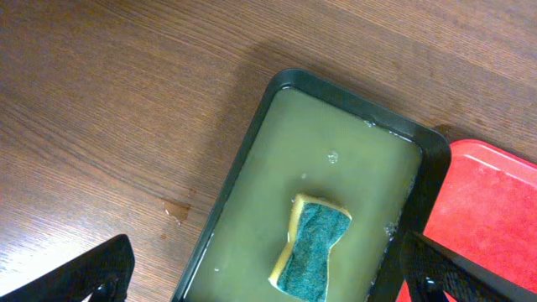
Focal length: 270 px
(1) Given the gripper's current pointing direction, how far ahead of the fingertips is the sponge?
Solution: about 0.131 m
(2) gripper to the sponge: go left or go right?
Solution: right
